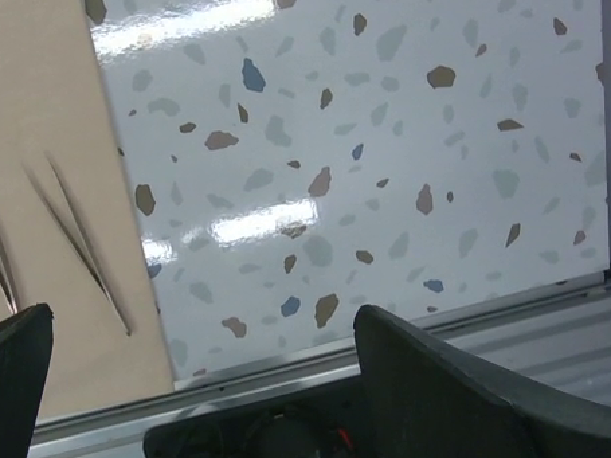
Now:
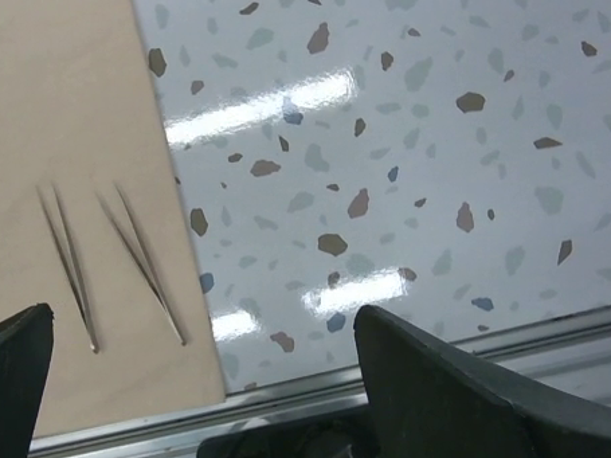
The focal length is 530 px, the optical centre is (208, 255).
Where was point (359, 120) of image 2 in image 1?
[326, 90]
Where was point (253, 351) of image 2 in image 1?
[203, 337]
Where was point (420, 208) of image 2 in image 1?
[382, 189]
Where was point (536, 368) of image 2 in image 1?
[478, 345]
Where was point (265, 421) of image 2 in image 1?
[214, 406]
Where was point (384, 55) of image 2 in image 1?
[357, 18]
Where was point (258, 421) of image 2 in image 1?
[207, 407]
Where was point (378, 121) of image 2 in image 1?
[345, 93]
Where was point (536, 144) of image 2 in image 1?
[499, 125]
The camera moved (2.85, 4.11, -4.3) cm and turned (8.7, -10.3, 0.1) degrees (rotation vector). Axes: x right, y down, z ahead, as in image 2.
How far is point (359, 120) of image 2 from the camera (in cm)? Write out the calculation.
Match in image 1: (326, 90)
Lens distortion: small
Without the rotation = (326, 90) rotated by (-8.7, 10.3, -0.1) degrees = (425, 168)
Disparity in x = 425 - 359 = 66 px
Pixels from centre = 425 - 208 = 217 px
Depth = (focal length * move right - pixels from centre * move ahead) / disparity = (530 * 2.85 - 217 * (-4.3)) / 66 = (1510.5 - (-933.1)) / 66 = 2443.6 / 66 = 37.0 cm
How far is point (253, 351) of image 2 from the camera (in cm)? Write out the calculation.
Match in image 1: (203, 337)
Lens distortion: small
Without the rotation = (203, 337) rotated by (-8.7, 10.3, -0.1) degrees = (301, 424)
Disparity in y = 424 - 351 = 73 px
Pixels from centre = 424 - 255 = 169 px
Depth = (focal length * move down - pixels from centre * move ahead) / disparity = (530 * 4.11 - 169 * (-4.3)) / 73 = (2178.3 - (-726.7)) / 73 = 2905 / 73 = 39.8 cm
